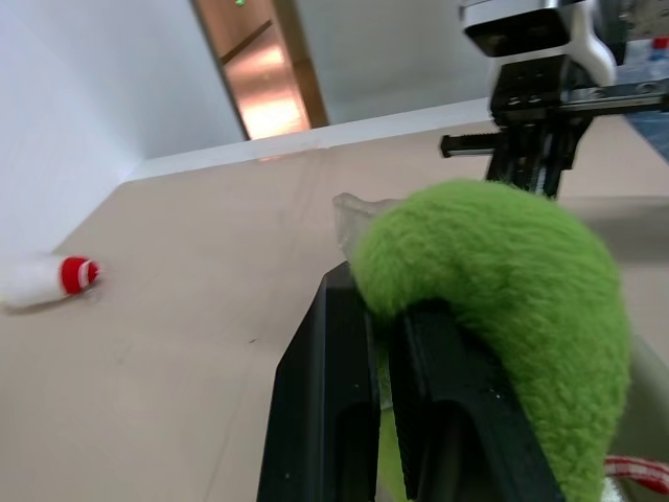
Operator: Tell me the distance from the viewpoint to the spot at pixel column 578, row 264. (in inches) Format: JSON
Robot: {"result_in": 2.5}
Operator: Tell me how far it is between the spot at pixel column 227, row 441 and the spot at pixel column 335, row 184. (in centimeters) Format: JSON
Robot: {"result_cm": 34.7}
